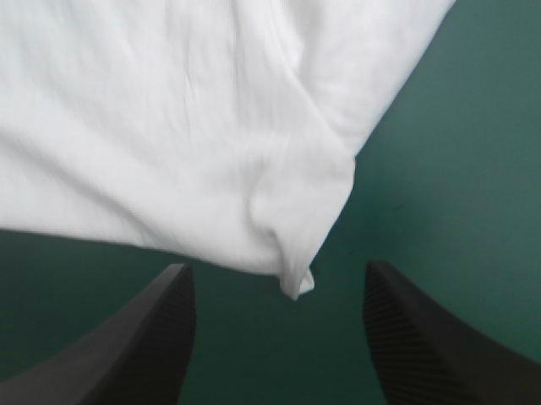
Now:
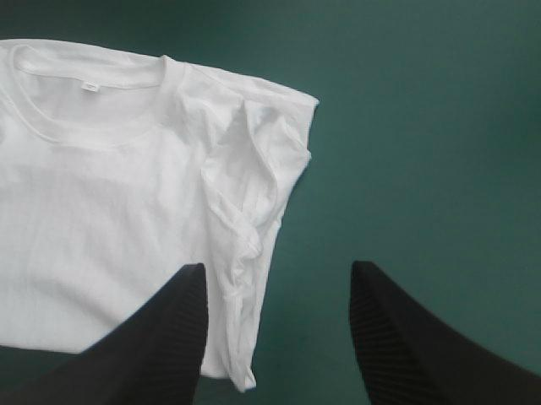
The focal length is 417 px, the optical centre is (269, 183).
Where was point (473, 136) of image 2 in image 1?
out of view
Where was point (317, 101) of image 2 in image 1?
out of view
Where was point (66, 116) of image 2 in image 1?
out of view
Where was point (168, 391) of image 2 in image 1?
on the gripper
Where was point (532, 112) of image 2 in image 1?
out of view
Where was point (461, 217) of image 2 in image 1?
out of view
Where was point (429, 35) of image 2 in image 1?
out of view
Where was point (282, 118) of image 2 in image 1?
out of view
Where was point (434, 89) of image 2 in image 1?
out of view
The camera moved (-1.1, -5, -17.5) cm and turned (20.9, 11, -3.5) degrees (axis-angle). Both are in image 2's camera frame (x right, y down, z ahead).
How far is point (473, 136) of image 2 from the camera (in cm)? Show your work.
Same point in image 1: out of view, so can't triangulate
Depth by eye: about 42.6 cm
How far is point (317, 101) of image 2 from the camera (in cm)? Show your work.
Same point in image 1: out of view, so can't triangulate
Depth by eye: about 43.3 cm
